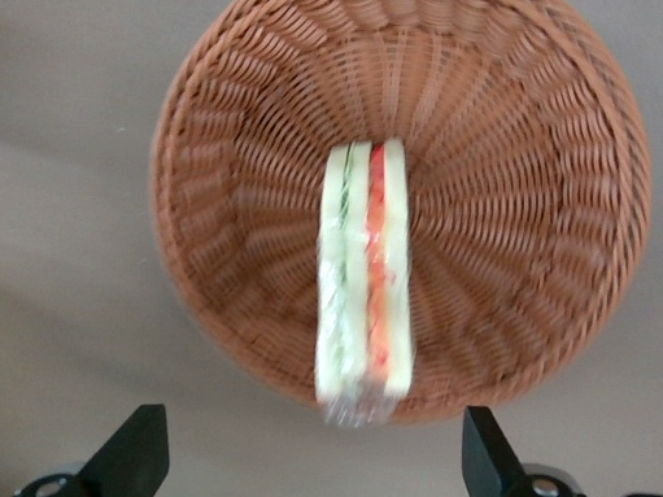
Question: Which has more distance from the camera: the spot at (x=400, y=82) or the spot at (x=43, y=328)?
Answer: The spot at (x=43, y=328).

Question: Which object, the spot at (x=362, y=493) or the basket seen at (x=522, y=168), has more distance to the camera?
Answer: The spot at (x=362, y=493).

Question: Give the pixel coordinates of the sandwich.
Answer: (x=362, y=282)

